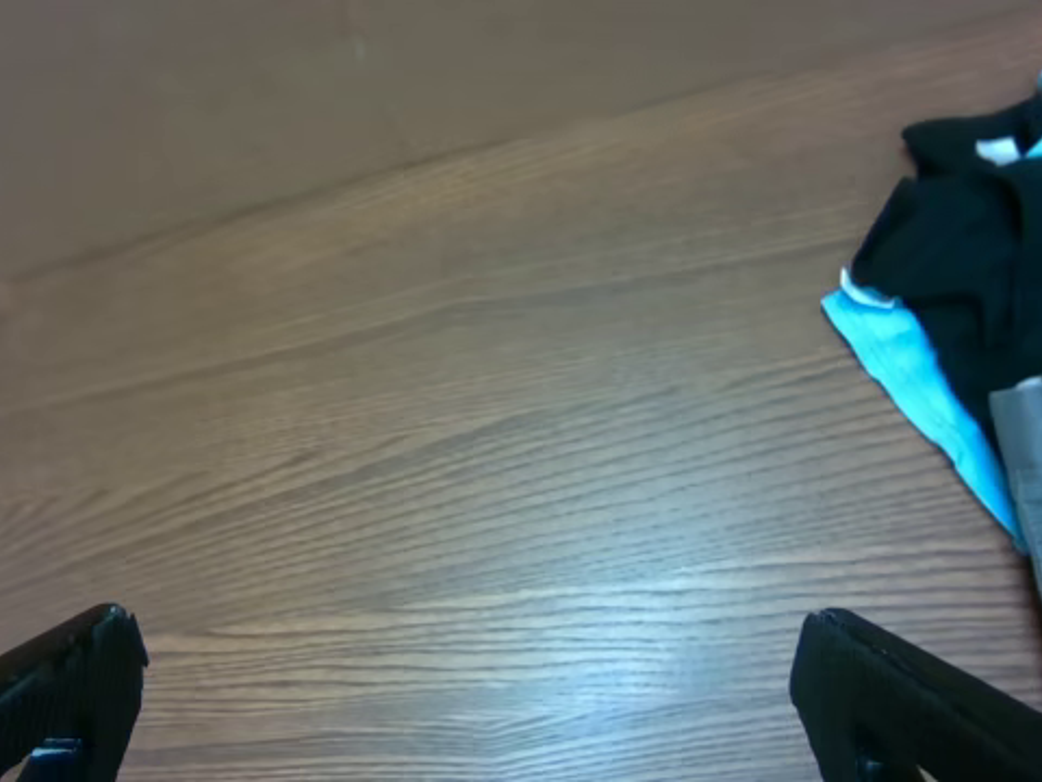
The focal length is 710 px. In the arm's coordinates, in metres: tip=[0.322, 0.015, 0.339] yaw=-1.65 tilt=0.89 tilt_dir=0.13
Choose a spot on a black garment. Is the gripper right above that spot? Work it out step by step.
Black garment: at (995, 240)
Where the gripper would land: (622, 699)
Gap right in the image ~ 0.233 m
Gap up in the image ~ 0.239 m
Image right, in the arm's axes = (cos(yaw), sin(yaw)) = (cos(-1.65), sin(-1.65)) = (-0.079, -0.997)
Image up, in the arm's axes = (-sin(yaw), cos(yaw)) = (0.997, -0.079)
Move = gap right * image right + gap up * image up = 0.233 * (-0.079, -0.997) + 0.239 * (0.997, -0.079) = (0.220, -0.251) m
New position = tip + move = (0.322, 0.015) + (0.220, -0.251) = (0.542, -0.236) m
Length of the move = sqrt(0.220**2 + (-0.251)**2) = 0.334 m
Lined up (within 0.02 m)? 0.334 >= 0.02, so no
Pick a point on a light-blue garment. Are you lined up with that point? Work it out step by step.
Light-blue garment: at (910, 374)
Where the gripper would land: (622, 699)
Gap right in the image ~ 0.189 m
Gap up in the image ~ 0.183 m
Image right, in the arm's axes = (cos(yaw), sin(yaw)) = (cos(-1.65), sin(-1.65)) = (-0.079, -0.997)
Image up, in the arm's axes = (-sin(yaw), cos(yaw)) = (0.997, -0.079)
Move = gap right * image right + gap up * image up = 0.189 * (-0.079, -0.997) + 0.183 * (0.997, -0.079) = (0.168, -0.203) m
New position = tip + move = (0.322, 0.015) + (0.168, -0.203) = (0.490, -0.188) m
Length of the move = sqrt(0.168**2 + (-0.203)**2) = 0.264 m
Lined up (within 0.02 m)? 0.264 >= 0.02, so no
